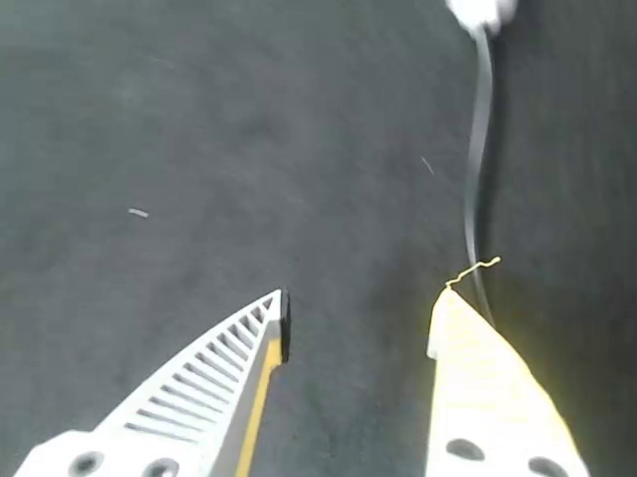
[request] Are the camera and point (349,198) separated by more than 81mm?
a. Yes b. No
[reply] a.
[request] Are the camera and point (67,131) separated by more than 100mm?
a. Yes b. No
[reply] a.
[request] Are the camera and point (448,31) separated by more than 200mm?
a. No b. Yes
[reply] a.
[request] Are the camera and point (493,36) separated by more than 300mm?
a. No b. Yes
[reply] a.
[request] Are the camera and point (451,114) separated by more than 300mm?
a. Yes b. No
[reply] b.
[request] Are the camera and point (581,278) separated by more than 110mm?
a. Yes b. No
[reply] a.
